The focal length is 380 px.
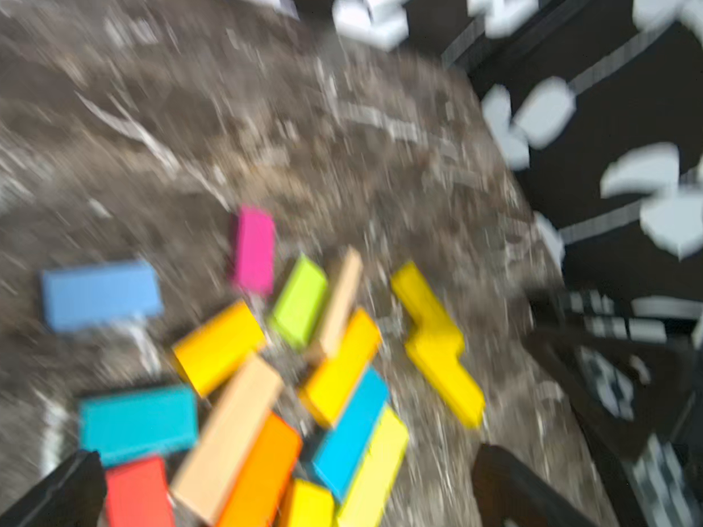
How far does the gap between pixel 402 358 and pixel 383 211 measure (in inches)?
5.87

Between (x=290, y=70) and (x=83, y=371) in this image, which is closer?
(x=83, y=371)

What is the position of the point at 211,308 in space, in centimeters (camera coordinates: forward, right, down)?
(26.3, -10.1, 3.0)

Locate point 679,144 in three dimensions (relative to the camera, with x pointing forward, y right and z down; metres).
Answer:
(0.619, 0.446, -0.157)

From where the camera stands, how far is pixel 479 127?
0.686m

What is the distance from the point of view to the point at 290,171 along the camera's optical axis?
357mm

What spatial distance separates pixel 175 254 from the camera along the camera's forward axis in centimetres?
25.7

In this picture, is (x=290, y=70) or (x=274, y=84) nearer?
(x=274, y=84)

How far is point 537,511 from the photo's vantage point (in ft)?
0.267

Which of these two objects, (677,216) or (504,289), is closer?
(504,289)

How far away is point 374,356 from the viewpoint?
349 millimetres

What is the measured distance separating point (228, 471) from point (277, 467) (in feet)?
0.107

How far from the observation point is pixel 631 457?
238mm

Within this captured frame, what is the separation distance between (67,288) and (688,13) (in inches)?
31.68

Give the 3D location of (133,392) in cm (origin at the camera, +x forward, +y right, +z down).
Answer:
(21.3, -13.2, 7.3)

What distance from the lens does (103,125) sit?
25.0 centimetres

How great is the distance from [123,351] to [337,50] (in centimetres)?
43.4

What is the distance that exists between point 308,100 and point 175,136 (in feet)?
0.577

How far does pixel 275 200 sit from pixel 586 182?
0.579 m

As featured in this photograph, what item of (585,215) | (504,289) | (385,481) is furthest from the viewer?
(585,215)

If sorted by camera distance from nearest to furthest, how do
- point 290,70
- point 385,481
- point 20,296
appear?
point 20,296 < point 385,481 < point 290,70

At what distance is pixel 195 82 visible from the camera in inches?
12.60

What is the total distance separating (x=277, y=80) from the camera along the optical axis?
395 mm
